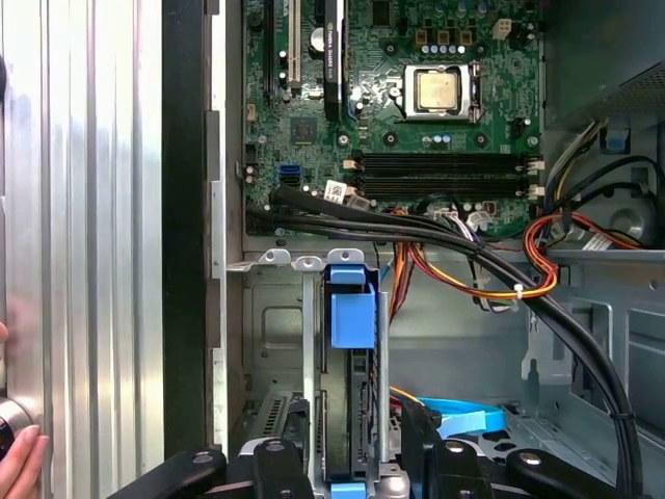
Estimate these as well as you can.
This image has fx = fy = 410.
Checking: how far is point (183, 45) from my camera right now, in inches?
7.0in
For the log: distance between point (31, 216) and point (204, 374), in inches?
11.0in
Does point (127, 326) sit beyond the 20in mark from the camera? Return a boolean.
False
